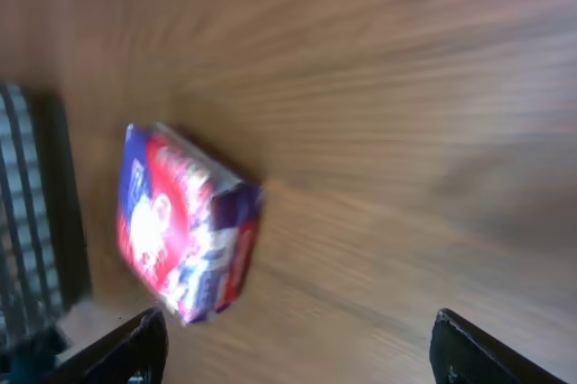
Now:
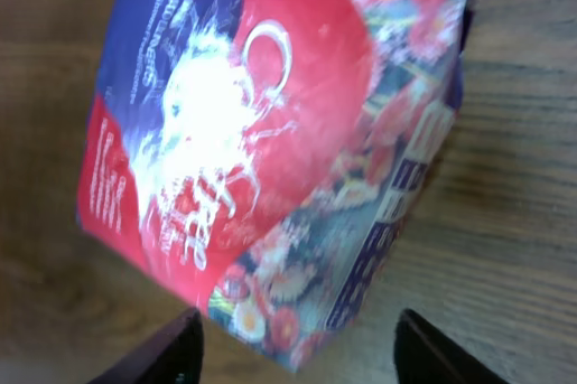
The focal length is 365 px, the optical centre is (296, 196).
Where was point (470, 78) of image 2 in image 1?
[267, 198]
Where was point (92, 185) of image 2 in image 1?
[120, 240]
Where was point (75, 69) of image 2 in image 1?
hidden
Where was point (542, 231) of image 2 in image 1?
[297, 271]
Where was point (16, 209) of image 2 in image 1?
[106, 227]
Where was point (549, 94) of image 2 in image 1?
[292, 211]
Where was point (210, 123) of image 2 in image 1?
[148, 229]
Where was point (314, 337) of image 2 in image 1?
[191, 311]
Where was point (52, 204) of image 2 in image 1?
hidden
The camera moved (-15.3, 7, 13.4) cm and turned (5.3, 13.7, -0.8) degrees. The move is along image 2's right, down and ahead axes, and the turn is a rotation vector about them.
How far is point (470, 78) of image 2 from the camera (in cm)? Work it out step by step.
In image 1: (267, 198)
Lens distortion: small
Without the rotation = (267, 198) rotated by (-5.3, -13.7, 0.8) degrees = (175, 232)
Disparity in x = 175 − 470 = -295 px
Pixels from centre = 175 − 296 = -121 px
Depth = (focal length × move right − pixels from centre × move ahead) ÷ disparity = (365 × (-15.3) − (-121) × 13.4) ÷ (-295) = (-5584.5 − (-1621.4)) ÷ (-295) = -3963.1 ÷ (-295) = 13.4 cm
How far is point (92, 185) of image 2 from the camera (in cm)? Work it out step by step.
In image 1: (120, 240)
Lens distortion: small
Without the rotation = (120, 240) rotated by (-5.3, -13.7, 0.8) degrees = (-10, 282)
Disparity in x = -10 − 92 = -102 px
Pixels from centre = -10 − 296 = -306 px
Depth = (focal length × move right − pixels from centre × move ahead) ÷ disparity = (365 × (-15.3) − (-306) × 13.4) ÷ (-102) = (-5584.5 − (-4100.4)) ÷ (-102) = -1484.1 ÷ (-102) = 14.5 cm
